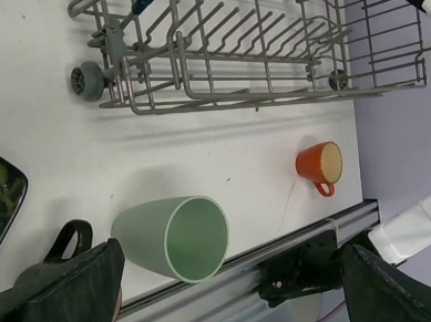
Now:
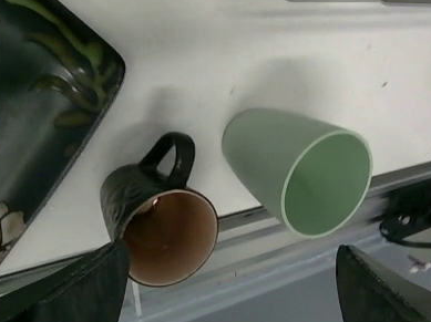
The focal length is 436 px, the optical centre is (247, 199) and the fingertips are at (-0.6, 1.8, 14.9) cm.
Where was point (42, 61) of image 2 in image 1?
out of view
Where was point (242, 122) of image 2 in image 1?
[123, 218]
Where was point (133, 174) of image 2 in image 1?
[40, 267]
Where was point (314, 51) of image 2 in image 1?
[169, 161]
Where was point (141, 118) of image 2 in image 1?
[42, 225]
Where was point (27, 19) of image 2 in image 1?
out of view
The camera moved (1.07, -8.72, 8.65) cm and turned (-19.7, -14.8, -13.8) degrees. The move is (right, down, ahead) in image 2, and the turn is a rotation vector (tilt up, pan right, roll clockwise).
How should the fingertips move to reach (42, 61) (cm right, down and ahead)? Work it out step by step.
Same point in image 1: out of view, so can't triangulate
Depth ~ 25.4 cm
Right of the camera ~ -12.1 cm
Down from the camera ~ -8.2 cm
Offset = (right, down, depth) - fingertips = (-12.1, -8.2, 25.4) - (-0.6, 1.8, 14.9) = (-11.5, -10.0, 10.5) cm
Would closing now pinch that exact spot? no
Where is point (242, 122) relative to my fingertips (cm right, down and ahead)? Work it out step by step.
Same point in image 1: (123, 218)
Lens distortion: small
Without the rotation = (123, 218) rotated by (19.7, 14.8, 13.8) degrees = (253, 49)
Disparity in y = 49 - 122 = -73 px
Pixels from centre = 49 - 199 = -150 px
Depth = (focal length * move down - pixels from centre * move ahead) / disparity = (436 * (-8.72) - (-150) * 8.65) / (-73) = (-3801.92 - (-1297.5)) / (-73) = -2504.42 / (-73) = 34.3 cm
Right of the camera = (x - centre x) * depth / focal length = (242 - 247) * 34.3 / 436 = -0.4 cm
Down from the camera = (y - centre y) * depth / focal length = (122 - 199) * 34.3 / 436 = -6.1 cm
Offset = (right, down, depth) - fingertips = (-0.4, -6.1, 34.3) - (-0.6, 1.8, 14.9) = (0.2, -7.9, 19.4) cm
Would closing now pinch that exact spot? no
